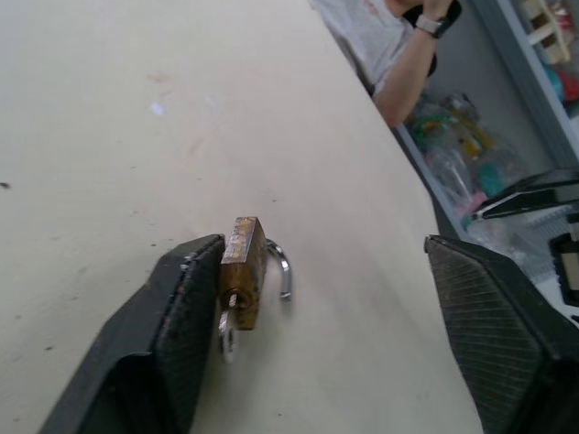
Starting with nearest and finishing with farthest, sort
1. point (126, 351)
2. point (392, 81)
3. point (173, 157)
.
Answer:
point (126, 351), point (173, 157), point (392, 81)

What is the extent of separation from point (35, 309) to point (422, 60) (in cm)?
91.5

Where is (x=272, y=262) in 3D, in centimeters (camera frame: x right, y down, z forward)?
(-0.6, 1.6, 13.0)

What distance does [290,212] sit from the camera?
0.159 meters

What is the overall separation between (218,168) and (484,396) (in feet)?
0.350

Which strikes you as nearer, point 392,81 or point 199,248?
point 199,248

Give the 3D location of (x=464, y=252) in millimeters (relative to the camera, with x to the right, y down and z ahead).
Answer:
(41, 8, 84)

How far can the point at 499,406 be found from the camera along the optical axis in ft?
0.220

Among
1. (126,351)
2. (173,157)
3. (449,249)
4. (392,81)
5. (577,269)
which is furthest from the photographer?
(392,81)

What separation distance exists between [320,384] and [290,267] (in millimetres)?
41

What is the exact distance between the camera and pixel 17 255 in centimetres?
7.2

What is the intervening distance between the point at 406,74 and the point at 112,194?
87.6 cm

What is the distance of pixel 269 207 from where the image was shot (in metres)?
0.148

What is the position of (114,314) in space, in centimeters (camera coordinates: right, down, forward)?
(-3.4, 1.9, 7.0)

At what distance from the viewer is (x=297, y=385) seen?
0.107 m

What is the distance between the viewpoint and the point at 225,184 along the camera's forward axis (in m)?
0.133

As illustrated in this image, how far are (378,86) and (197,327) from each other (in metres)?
0.930

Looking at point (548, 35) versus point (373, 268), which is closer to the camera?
point (373, 268)

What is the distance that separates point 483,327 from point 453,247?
22 millimetres

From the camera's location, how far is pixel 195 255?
0.086 metres

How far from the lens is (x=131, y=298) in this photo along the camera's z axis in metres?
0.074

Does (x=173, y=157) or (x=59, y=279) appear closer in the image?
(x=59, y=279)

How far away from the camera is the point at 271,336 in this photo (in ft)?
0.360
